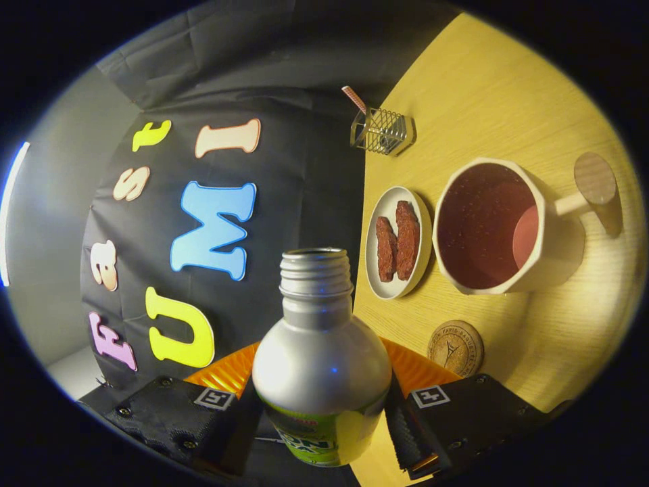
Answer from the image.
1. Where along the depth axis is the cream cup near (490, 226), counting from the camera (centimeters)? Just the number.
12.1
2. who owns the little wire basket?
can't tell from the photo
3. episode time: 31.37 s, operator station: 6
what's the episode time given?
31.37 s
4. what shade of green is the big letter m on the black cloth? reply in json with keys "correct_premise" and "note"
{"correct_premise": false, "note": "the big m is blue, not green"}
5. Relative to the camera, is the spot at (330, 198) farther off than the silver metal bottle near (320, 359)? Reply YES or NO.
YES
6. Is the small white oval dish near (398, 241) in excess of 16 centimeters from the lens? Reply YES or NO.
YES
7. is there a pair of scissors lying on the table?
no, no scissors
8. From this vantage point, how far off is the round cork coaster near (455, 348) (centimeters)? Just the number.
16.5
